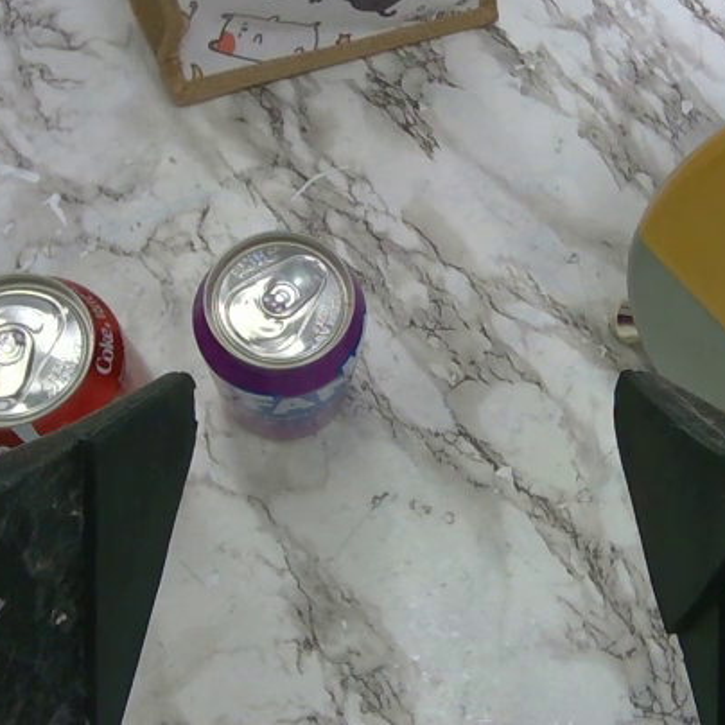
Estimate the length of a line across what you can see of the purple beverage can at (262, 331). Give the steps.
True size ≈ 6.1 cm
Endpoints: (193, 316), (358, 352)
Size in the image = √((358 − 193)² + (352 − 316)²) = 169 px
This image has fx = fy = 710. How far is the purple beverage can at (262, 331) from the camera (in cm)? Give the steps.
Depth = focal length × true size ÷ size in the image = 710 × 6.1 ÷ 169 = 25.6 cm
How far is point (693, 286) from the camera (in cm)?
30.9
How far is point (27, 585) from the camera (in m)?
0.086
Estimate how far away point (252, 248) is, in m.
0.264
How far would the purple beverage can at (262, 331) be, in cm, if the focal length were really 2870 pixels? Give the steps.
Depth = focal length × true size ÷ size in the image = 2870 × 6.1 ÷ 169 = 103.6 cm
